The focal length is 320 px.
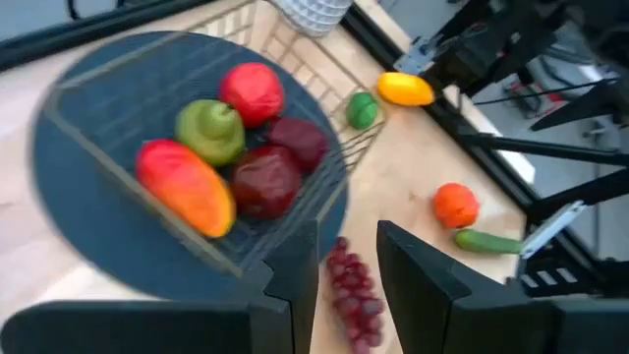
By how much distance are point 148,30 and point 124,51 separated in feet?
0.179

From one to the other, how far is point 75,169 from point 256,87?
21.2cm

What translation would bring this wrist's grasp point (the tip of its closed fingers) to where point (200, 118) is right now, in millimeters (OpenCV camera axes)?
(-133, -84, 224)

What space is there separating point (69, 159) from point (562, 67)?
1296 millimetres

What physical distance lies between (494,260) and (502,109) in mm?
2644

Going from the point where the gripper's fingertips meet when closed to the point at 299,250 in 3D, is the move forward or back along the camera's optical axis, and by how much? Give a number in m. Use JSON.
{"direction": "back", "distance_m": 0.029}

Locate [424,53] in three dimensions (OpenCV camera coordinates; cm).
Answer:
(24.4, -28.8, 72.3)

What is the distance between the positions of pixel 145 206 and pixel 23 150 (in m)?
0.123

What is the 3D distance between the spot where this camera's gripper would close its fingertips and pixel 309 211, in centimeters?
32.7

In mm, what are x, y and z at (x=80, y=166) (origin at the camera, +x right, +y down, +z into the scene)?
(-244, -14, 325)

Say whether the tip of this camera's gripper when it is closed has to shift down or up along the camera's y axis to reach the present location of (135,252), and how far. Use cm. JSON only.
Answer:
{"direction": "down", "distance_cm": 5.4}

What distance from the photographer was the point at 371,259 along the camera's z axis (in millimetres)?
455

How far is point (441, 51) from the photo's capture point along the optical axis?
2.021 feet

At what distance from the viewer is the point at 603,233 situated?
2639 mm

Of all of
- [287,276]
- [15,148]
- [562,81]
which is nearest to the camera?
[287,276]

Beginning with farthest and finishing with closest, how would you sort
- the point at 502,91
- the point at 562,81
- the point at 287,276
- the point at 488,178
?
1. the point at 502,91
2. the point at 562,81
3. the point at 488,178
4. the point at 287,276

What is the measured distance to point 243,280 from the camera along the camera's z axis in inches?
2.58

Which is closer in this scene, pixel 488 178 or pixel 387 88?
pixel 387 88

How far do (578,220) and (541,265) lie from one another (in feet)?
7.815

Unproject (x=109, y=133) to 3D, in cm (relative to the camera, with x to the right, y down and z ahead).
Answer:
(-23.1, -5.2, 35.1)

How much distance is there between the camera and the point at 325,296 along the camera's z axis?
39.8cm

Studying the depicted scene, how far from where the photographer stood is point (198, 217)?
31.5 centimetres

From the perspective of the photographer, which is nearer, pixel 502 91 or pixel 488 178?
pixel 488 178

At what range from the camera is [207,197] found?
1.055 ft

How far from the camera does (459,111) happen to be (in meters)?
0.689

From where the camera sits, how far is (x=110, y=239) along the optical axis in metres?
0.312

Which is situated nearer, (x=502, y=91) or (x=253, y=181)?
(x=253, y=181)
